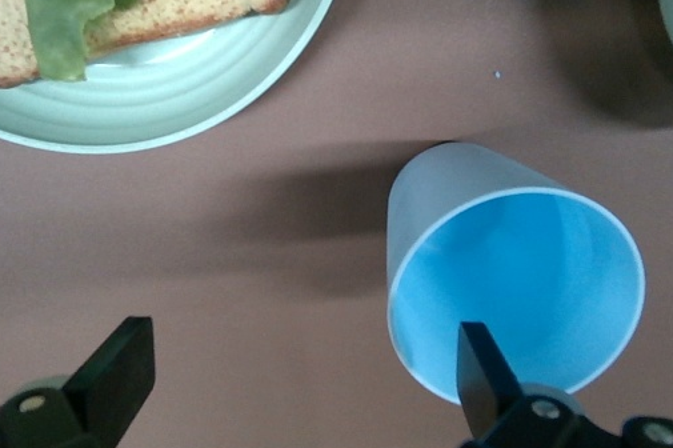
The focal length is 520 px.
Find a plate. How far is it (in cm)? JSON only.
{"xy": [157, 94], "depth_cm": 20.7}
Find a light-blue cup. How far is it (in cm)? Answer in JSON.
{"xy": [496, 247], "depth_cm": 22.9}
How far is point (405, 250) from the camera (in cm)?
14.8
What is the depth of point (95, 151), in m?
0.191
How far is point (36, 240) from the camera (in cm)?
23.4
